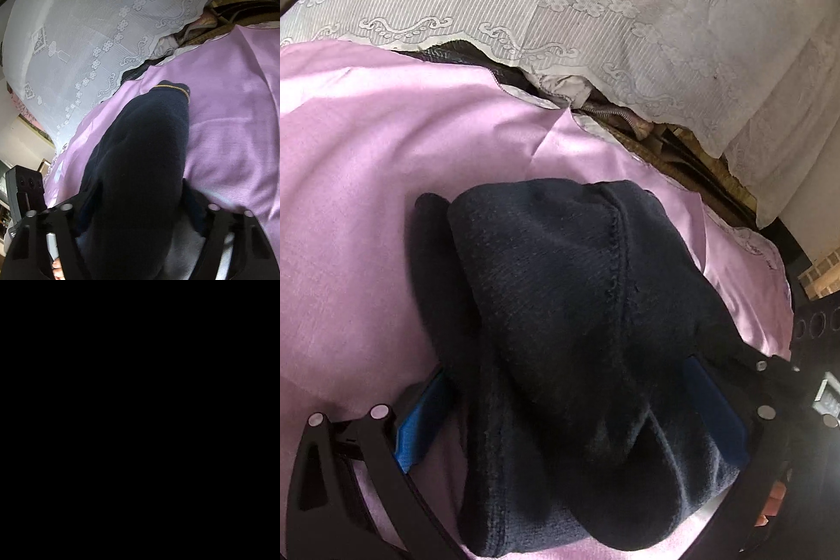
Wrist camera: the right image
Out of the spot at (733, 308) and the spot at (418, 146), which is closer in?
the spot at (418, 146)

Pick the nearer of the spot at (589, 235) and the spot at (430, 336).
the spot at (430, 336)

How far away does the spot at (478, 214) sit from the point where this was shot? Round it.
11 cm

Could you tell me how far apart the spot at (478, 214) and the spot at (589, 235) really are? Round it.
5 cm

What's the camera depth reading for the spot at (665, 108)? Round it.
39 cm

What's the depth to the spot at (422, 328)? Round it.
10 cm

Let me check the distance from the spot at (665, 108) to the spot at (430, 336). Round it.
52 cm

